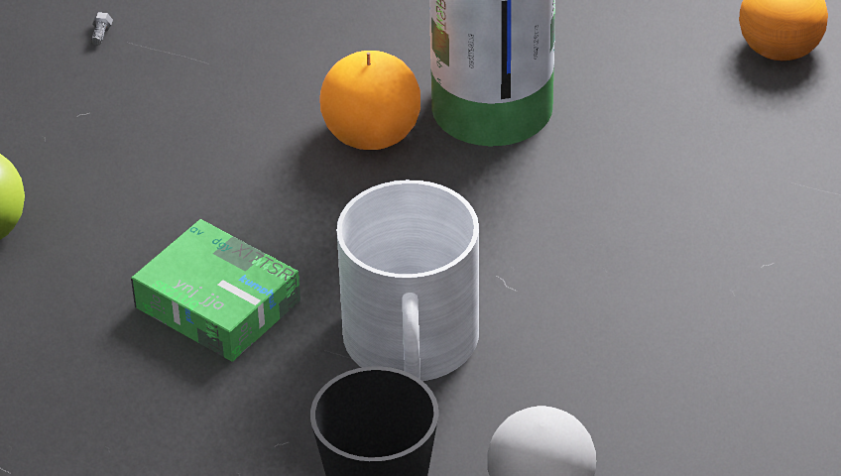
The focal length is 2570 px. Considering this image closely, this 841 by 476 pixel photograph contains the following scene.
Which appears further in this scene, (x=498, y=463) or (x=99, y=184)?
(x=99, y=184)

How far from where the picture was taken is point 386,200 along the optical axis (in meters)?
1.667

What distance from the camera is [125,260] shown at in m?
1.750

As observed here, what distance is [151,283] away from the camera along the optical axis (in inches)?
66.59

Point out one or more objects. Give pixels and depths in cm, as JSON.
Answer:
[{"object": "box", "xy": [216, 290], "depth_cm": 168.5}, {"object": "bolt", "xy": [100, 27], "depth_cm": 191.8}]

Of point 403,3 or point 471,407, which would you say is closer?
point 471,407

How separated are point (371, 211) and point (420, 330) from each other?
9.0cm

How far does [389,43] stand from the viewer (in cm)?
191.3

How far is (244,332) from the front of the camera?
5.492ft

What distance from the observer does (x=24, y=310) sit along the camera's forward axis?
1716 millimetres

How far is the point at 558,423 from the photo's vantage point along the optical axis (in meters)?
1.545

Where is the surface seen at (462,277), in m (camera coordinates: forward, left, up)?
(1.619, -0.027, -0.025)

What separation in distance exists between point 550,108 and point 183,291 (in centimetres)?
32.2

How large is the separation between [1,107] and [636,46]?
46.9 cm

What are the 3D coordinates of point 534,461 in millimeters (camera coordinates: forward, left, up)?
(1534, -68, -134)

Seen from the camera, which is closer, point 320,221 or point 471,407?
point 471,407

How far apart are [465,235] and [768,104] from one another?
309 mm

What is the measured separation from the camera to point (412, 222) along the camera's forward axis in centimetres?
168.4
